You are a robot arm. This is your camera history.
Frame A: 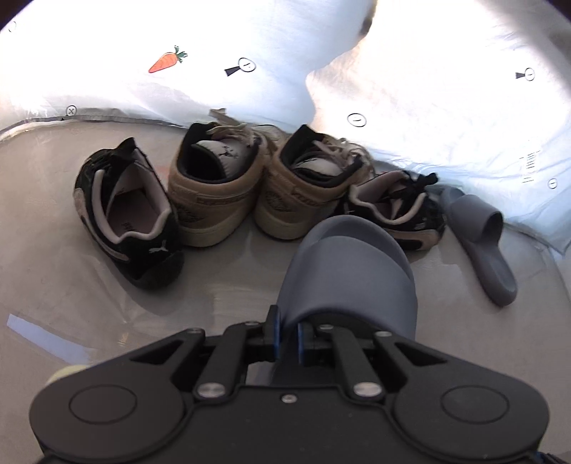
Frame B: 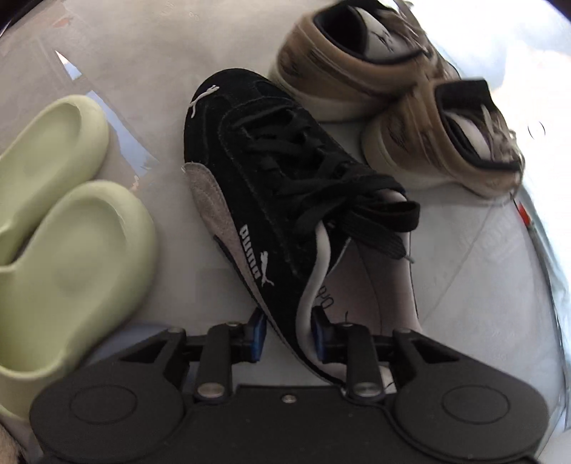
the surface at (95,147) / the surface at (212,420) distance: 19.8 cm.
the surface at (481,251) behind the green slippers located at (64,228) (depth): 12.2 cm.
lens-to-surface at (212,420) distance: 4.8 cm.
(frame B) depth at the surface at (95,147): 15.1 cm.
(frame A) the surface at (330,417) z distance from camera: 5.0 cm.
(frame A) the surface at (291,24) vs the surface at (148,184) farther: The surface at (291,24).
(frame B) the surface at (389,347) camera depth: 8.9 cm.
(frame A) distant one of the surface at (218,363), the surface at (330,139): The surface at (330,139).
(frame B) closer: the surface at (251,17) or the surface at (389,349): The surface at (389,349).
